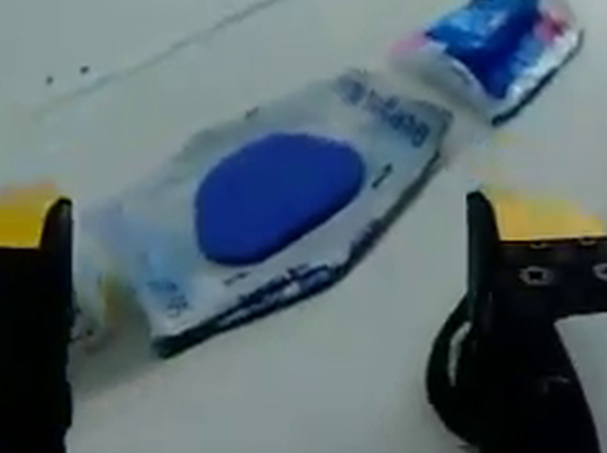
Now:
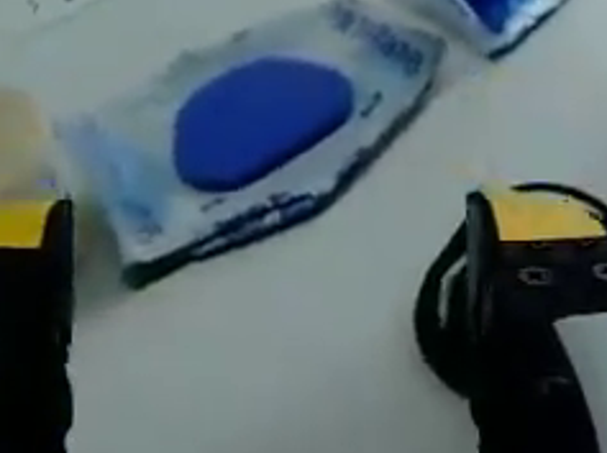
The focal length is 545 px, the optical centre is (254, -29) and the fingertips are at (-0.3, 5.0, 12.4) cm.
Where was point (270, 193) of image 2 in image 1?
[288, 266]
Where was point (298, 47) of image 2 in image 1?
[309, 122]
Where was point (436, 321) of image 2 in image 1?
[446, 379]
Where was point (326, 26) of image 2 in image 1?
[336, 100]
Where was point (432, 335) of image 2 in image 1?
[443, 393]
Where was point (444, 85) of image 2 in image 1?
[450, 155]
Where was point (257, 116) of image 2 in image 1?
[272, 190]
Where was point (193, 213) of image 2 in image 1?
[217, 289]
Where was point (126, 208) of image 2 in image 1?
[155, 287]
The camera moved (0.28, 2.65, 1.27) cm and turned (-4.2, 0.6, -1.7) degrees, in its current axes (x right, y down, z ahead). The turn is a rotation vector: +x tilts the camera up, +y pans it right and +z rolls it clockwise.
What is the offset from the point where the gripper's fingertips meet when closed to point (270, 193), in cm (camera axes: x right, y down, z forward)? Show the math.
Match in image 1: (288, 266)
Lens distortion: too large to triangulate
Estimated depth ~ 25.7 cm
Right of the camera ~ 0.8 cm
Down from the camera ~ 11.1 cm
From the fingertips = (right, down, depth) - fingertips = (0.8, 11.1, 25.7) - (-0.3, 5.0, 12.4) = (1.1, 6.1, 13.3) cm
If I closed now, would that point be between the fingertips? no
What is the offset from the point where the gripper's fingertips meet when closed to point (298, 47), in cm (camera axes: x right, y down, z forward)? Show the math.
Match in image 1: (309, 122)
Lens distortion: too large to triangulate
Estimated depth ~ 34.5 cm
Right of the camera = (x - centre x) * depth / focal length = (298 - 254) * 34.5 / 545 = 2.8 cm
Down from the camera = (y - centre y) * depth / focal length = (47 - (-29)) * 34.5 / 545 = 4.8 cm
From the fingertips = (right, down, depth) - fingertips = (2.8, 4.8, 34.5) - (-0.3, 5.0, 12.4) = (3.1, -0.2, 22.1) cm
If I closed now, would that point be between the fingertips? no
